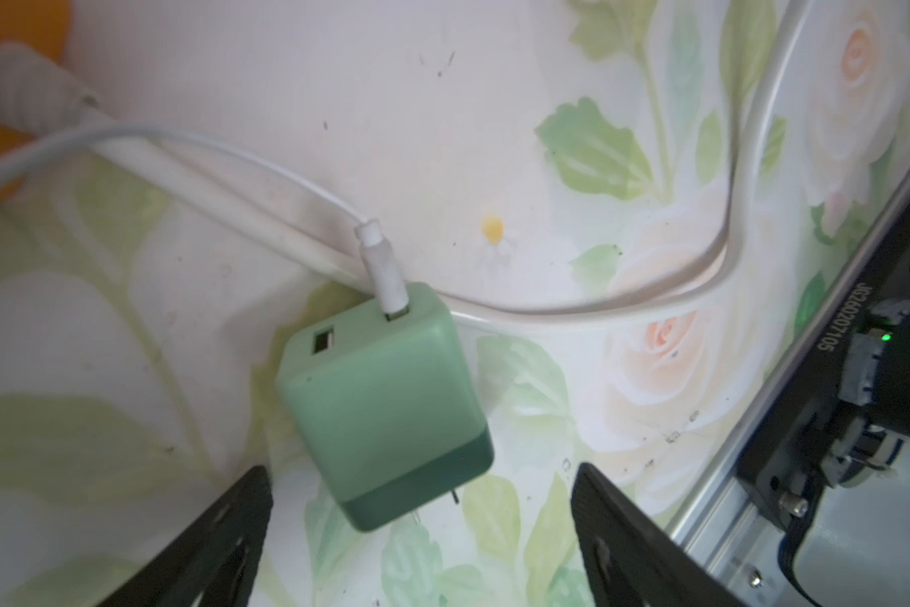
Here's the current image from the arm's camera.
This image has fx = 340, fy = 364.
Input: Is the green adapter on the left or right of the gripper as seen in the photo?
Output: left
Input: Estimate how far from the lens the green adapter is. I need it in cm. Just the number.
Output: 7.7
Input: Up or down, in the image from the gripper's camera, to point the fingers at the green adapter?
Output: up
